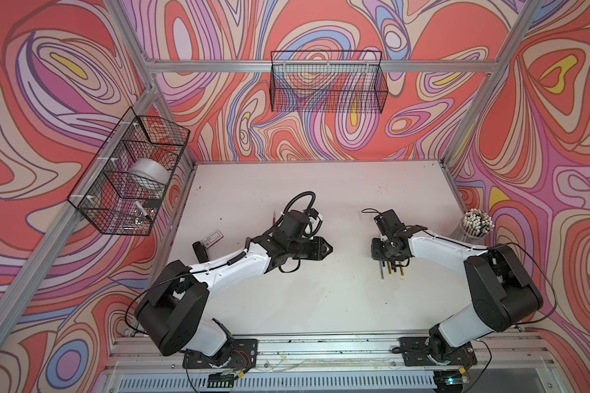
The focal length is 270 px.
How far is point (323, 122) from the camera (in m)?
1.118
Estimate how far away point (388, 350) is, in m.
0.777
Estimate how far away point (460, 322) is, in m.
0.580
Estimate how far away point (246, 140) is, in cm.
117.6
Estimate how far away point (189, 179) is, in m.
1.215
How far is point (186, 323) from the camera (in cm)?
42.4
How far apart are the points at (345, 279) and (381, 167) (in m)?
0.566
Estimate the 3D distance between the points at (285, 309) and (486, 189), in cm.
84.0
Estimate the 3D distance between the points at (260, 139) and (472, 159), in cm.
88.2
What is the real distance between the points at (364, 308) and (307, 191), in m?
0.433
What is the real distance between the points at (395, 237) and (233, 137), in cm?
80.1
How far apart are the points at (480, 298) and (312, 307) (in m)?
0.496
